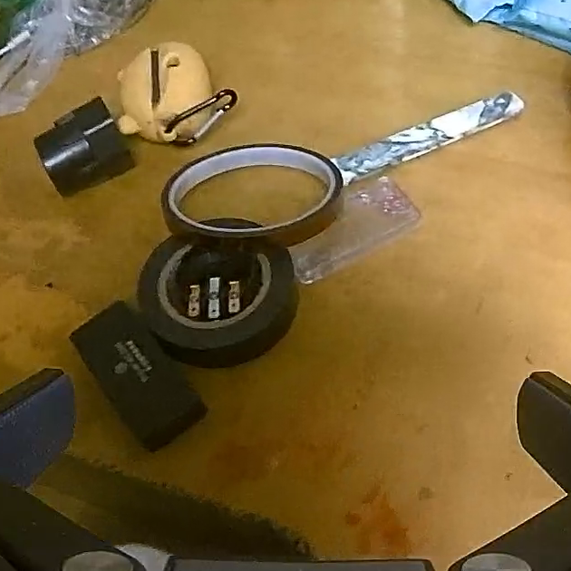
Can I get the width of the black tape roll near (239, 337)?
approximately 7.3 cm
